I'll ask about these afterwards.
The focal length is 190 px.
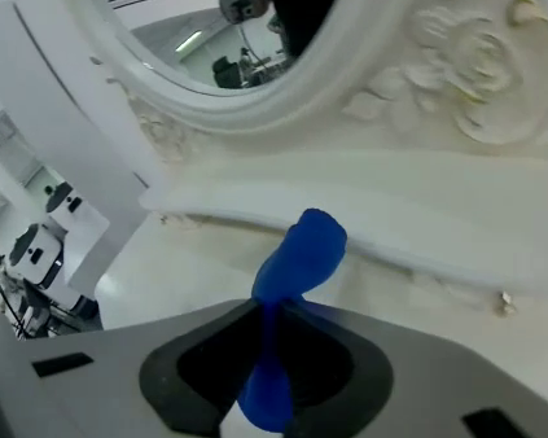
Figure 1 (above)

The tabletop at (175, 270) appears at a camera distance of 362 millimetres.
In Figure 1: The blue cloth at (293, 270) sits 112 millimetres from the camera.
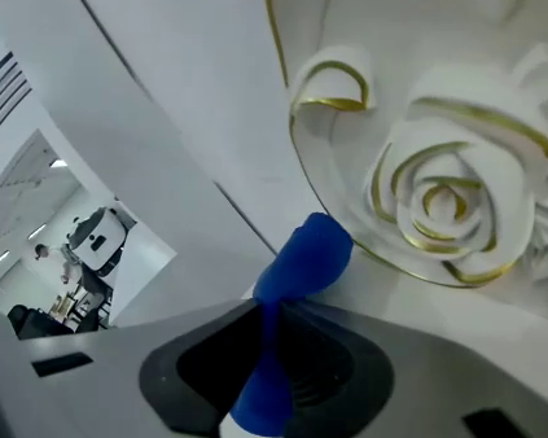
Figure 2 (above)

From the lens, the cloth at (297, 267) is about 114 millimetres away.
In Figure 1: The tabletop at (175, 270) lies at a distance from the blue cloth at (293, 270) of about 333 millimetres.
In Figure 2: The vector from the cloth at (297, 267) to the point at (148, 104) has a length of 603 millimetres.
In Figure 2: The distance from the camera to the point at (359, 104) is 68 millimetres.
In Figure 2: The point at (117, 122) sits 409 millimetres from the camera.
